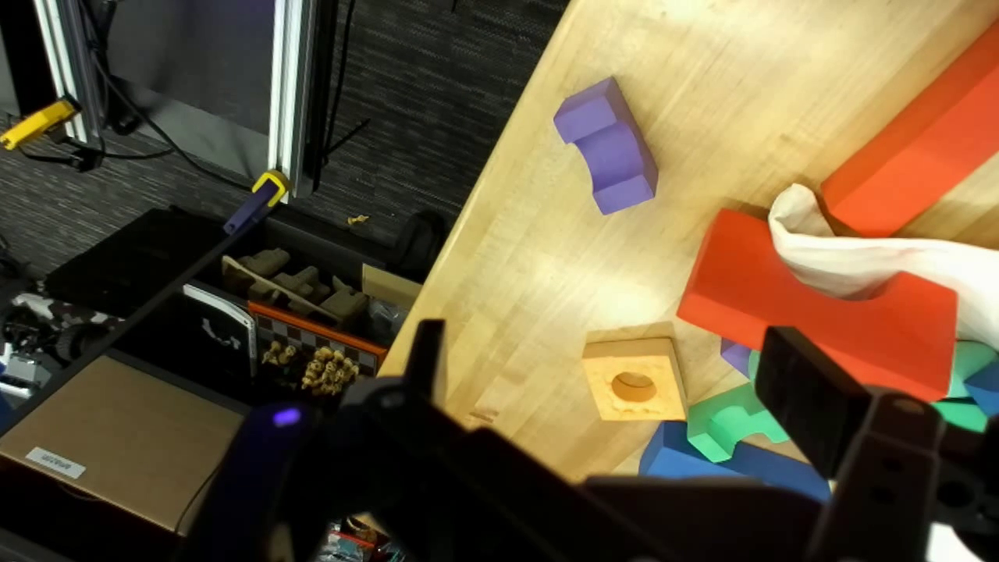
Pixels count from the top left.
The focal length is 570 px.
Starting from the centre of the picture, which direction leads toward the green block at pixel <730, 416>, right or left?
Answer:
right
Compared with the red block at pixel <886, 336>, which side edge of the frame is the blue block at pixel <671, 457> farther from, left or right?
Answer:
right
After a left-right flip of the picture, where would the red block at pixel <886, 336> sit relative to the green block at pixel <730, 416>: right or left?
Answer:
left
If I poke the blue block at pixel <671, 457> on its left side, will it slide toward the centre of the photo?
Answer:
no
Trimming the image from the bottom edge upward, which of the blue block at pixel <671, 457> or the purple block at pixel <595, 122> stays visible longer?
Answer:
the purple block
